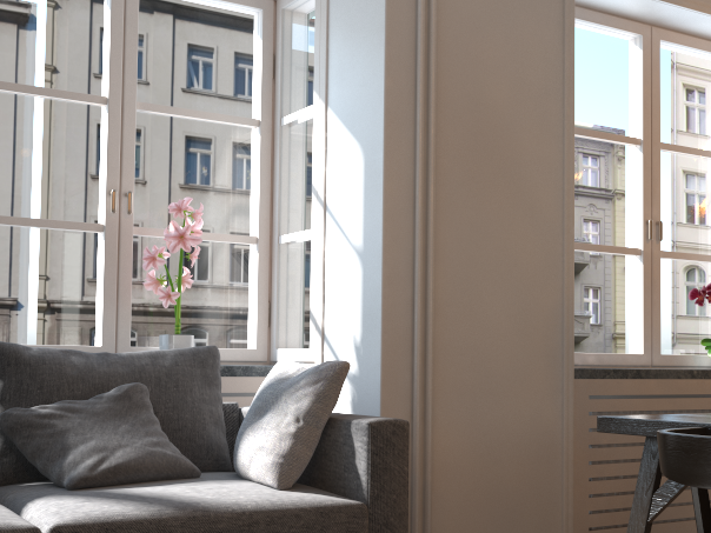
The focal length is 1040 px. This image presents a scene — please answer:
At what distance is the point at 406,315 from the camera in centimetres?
393

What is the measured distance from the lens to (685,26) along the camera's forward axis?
5.07 metres

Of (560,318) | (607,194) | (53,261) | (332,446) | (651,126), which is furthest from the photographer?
(607,194)

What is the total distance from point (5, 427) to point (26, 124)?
2170 inches

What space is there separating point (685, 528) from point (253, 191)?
30.2 metres

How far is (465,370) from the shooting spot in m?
4.05

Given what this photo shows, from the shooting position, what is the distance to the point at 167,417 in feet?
12.0

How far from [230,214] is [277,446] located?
51424 millimetres

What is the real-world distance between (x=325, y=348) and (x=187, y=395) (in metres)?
0.70

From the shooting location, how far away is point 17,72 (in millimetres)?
55549

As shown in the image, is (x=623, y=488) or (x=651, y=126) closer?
(x=623, y=488)

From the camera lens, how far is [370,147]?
4021mm

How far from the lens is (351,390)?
4.04 metres

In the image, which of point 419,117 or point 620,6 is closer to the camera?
point 419,117

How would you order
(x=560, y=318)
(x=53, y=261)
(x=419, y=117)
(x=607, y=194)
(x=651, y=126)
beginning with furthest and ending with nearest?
(x=607, y=194)
(x=53, y=261)
(x=651, y=126)
(x=560, y=318)
(x=419, y=117)

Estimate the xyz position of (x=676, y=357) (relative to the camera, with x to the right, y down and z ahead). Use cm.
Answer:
(156, 44, 497)

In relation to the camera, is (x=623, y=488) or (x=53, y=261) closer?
(x=623, y=488)

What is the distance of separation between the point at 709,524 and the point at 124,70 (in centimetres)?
301

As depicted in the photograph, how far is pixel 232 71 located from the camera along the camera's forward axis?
54.8m

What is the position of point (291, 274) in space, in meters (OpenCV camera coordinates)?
(-1.87, 0.25, 30.65)

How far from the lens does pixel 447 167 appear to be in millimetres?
4075

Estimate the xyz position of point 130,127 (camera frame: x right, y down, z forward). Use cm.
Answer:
(-94, -58, 443)

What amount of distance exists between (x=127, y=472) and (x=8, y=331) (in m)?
54.1
